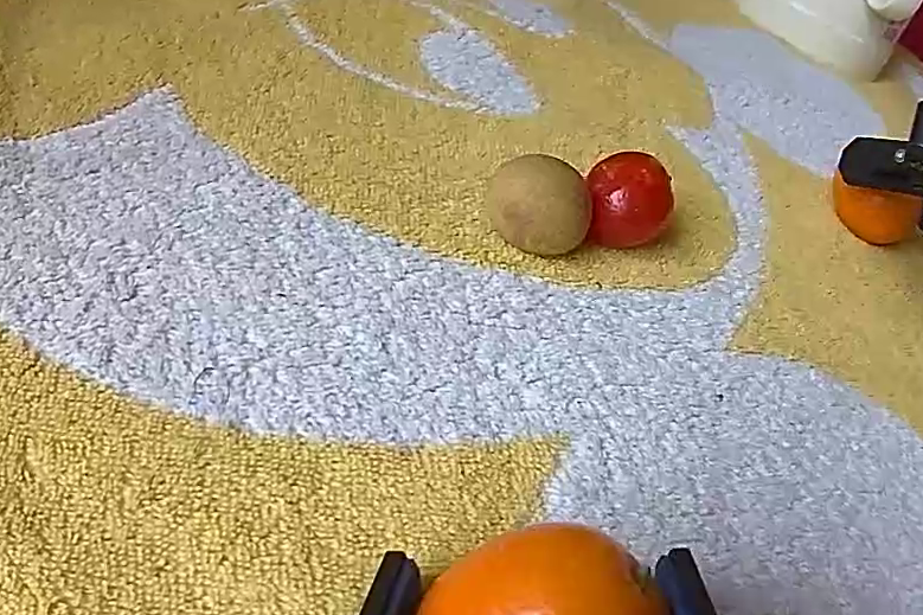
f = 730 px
The width of the kiwi is 3 cm.
Between the yellow towel and the kiwi, the one closer to the camera is the yellow towel.
The segment joining the red tomato at pixel x=633, y=198 and the kiwi at pixel x=540, y=203 has a length of 3 cm.
In camera coordinates, the red tomato has a depth of 20 cm.
